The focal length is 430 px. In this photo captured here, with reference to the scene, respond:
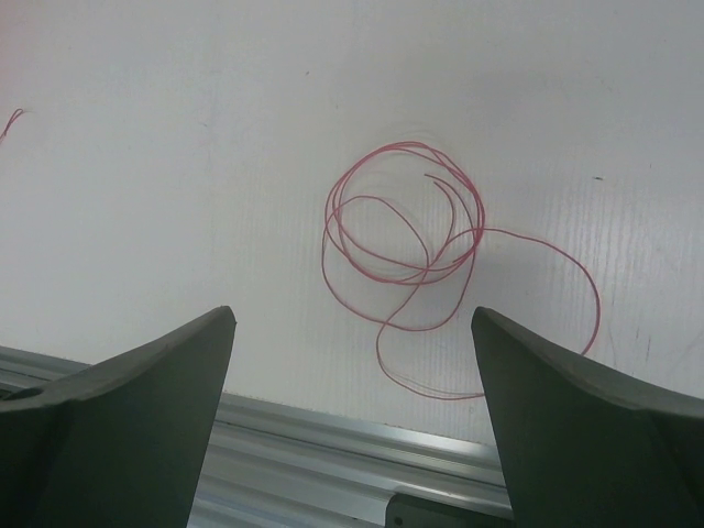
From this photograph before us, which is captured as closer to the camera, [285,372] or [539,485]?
[539,485]

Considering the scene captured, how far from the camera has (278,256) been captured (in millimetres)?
338

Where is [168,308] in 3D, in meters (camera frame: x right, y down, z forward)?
(-0.164, 0.034, 0.381)

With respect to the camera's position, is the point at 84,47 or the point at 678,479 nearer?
the point at 678,479

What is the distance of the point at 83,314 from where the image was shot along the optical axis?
16.54 inches

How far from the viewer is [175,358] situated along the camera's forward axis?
10.2cm

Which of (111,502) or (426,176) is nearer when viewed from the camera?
(111,502)

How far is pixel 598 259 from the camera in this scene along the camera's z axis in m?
0.261

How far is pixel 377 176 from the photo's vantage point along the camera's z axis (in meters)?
0.306

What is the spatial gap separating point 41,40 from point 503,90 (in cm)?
44.0

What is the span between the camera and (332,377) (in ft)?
1.082

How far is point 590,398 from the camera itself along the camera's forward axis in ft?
0.248

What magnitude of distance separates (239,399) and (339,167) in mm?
209

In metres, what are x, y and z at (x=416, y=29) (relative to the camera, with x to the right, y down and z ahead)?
(0.043, -0.164, 0.290)

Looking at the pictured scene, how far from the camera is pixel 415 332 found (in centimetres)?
30.5

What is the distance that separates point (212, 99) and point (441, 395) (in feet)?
0.963

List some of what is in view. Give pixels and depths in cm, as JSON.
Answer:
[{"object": "counter", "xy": [165, 132], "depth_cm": 37.0}]

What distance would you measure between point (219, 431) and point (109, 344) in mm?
143
